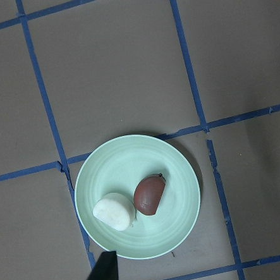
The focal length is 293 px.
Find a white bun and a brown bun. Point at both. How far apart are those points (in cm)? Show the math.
White bun: pixel (115, 212), depth ~ 45.6 cm
Brown bun: pixel (150, 194), depth ~ 44.7 cm
Difference across the image ~ 6.2 cm
Depth difference = 45.6 - 44.7 = 0.9 cm
Distance = sqrt(difference across the image**2 + depth difference**2) = sqrt(6.2**2 + 0.9**2) = 6.3 cm
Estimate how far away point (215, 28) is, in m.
0.463
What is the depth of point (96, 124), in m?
0.487
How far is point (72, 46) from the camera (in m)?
0.478
